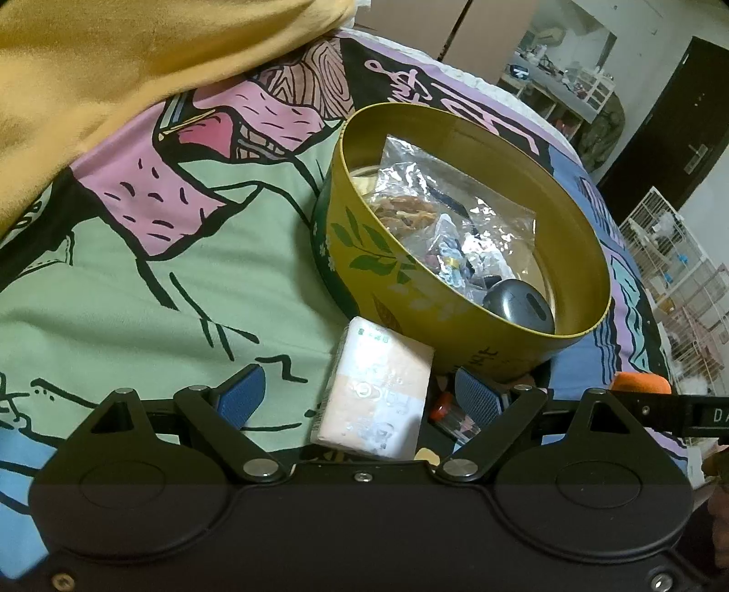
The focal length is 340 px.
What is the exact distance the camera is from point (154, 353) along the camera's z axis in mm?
162

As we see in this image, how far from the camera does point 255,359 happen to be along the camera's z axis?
0.594 ft

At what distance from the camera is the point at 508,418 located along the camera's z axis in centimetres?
7.7

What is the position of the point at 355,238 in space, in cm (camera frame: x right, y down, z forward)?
(-0.4, -2.9, 20.7)

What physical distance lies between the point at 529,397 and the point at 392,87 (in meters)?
0.581

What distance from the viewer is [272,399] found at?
18.2cm

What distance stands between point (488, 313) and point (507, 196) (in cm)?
26.8

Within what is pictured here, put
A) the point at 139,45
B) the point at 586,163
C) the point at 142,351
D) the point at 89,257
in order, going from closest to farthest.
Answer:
the point at 142,351 < the point at 89,257 < the point at 139,45 < the point at 586,163

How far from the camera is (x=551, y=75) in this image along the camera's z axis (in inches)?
76.47

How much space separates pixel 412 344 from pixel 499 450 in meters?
0.136

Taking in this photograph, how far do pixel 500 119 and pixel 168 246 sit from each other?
28.04 inches

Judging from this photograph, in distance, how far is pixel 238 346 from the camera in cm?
17.7

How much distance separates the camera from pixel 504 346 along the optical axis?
191 mm

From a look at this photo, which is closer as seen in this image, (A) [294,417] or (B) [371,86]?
(A) [294,417]

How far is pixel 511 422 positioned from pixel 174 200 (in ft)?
0.882

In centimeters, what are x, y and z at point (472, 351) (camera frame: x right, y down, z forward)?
(6.8, 4.1, 20.1)

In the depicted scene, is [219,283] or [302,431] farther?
[219,283]

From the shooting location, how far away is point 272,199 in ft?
0.893

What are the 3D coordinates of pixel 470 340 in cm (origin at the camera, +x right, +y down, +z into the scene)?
(6.4, 3.3, 19.4)

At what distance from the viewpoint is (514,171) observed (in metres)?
0.363

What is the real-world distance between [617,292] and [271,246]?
0.450 m

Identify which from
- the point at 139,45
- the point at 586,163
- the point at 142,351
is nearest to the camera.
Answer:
the point at 142,351

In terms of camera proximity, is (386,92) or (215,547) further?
(386,92)
